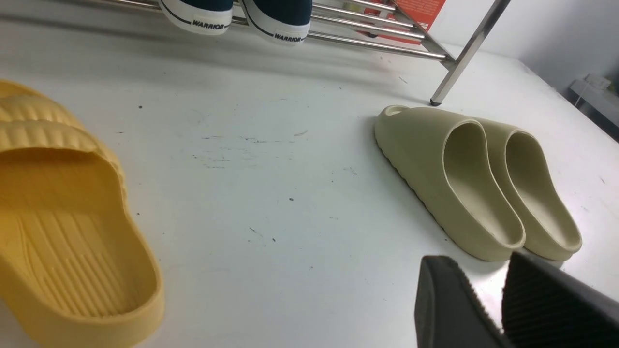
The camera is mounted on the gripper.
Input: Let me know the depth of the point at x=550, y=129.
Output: 832 millimeters from the camera.
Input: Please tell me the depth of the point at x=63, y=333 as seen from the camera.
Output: Around 239 millimeters.
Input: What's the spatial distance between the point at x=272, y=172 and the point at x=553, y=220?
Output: Close to 355 millimeters.
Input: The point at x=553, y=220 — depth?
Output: About 538 millimeters.
